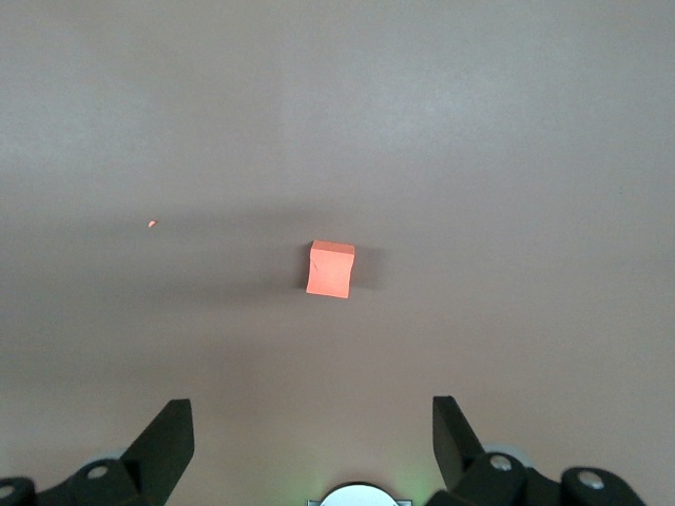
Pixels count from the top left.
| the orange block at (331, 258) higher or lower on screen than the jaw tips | higher |
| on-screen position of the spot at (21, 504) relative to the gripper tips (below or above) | below |
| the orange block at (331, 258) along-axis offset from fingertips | 38.3 centimeters |
